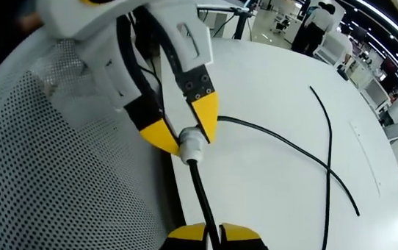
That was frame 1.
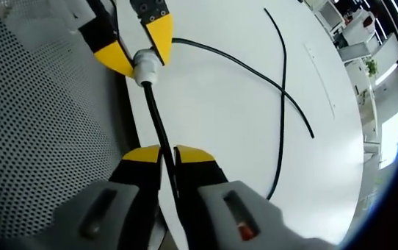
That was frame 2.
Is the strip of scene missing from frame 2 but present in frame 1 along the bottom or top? top
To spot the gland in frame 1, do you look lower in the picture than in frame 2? yes
